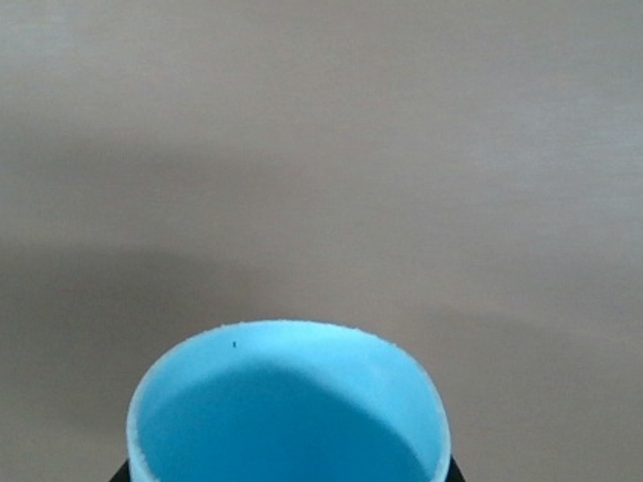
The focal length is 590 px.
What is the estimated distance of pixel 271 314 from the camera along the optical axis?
29.3cm

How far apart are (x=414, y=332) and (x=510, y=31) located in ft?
0.483

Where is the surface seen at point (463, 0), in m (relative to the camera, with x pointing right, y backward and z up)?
(0.064, -0.265, 0.108)

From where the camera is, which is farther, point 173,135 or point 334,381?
point 173,135

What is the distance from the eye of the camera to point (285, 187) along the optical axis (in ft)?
0.929

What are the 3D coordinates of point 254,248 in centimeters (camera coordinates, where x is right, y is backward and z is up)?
(-3.2, -28.9, -0.4)

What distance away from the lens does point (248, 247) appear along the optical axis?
0.948ft

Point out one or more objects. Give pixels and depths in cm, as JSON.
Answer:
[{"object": "cup", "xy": [283, 464], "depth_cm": 17.5}]

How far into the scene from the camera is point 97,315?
0.301 meters

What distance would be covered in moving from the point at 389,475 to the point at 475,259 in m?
0.143

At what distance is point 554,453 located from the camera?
29.3 centimetres

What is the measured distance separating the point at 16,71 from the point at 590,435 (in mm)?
333

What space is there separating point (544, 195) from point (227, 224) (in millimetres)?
151

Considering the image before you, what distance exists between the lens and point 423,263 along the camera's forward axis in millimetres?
284

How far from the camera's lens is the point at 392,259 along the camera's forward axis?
0.934 ft

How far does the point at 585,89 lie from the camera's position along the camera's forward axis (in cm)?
26.7

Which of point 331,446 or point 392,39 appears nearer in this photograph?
point 331,446
